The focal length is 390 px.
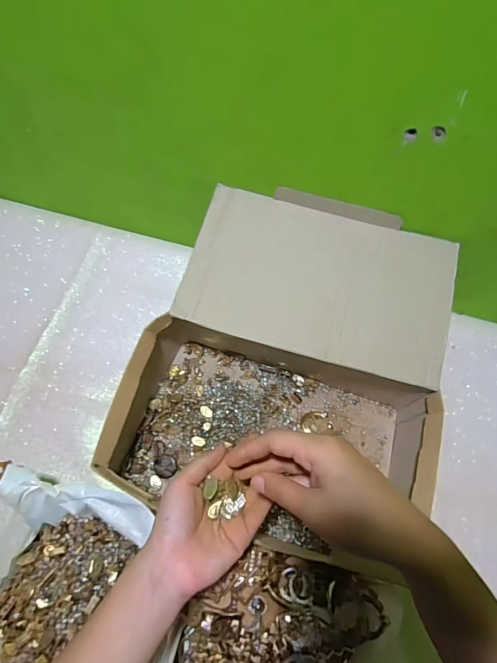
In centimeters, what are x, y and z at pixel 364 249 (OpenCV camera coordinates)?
(14.5, -10.2, 49.0)

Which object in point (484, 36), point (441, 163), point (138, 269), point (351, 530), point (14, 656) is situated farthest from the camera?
point (138, 269)

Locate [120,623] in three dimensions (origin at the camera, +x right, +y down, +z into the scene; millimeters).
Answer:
(-91, 207, 279)

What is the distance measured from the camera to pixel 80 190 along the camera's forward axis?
0.59m

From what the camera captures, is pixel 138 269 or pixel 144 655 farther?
pixel 138 269

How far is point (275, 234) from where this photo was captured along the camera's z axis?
49.0 cm

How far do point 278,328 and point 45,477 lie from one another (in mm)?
326

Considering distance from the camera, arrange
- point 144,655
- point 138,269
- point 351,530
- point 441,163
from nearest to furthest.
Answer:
point 351,530 < point 144,655 < point 441,163 < point 138,269

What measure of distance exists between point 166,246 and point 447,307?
41.6 centimetres

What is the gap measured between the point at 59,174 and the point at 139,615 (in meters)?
0.55

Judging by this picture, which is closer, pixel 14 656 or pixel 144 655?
pixel 144 655

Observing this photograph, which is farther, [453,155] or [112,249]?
[112,249]

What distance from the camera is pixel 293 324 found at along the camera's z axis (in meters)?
0.46

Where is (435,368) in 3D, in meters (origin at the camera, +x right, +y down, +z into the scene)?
(0.210, 0.042, 0.441)

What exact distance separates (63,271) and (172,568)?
0.46 m

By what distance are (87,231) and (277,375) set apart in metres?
0.38

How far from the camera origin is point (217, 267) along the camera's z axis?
477 millimetres

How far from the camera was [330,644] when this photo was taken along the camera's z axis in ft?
1.21

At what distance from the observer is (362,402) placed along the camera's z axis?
0.53m

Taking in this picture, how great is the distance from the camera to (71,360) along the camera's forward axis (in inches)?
21.16

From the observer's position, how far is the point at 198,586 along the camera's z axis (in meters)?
0.30

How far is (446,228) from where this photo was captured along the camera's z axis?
1.623 ft

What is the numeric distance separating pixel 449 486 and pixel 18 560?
497mm
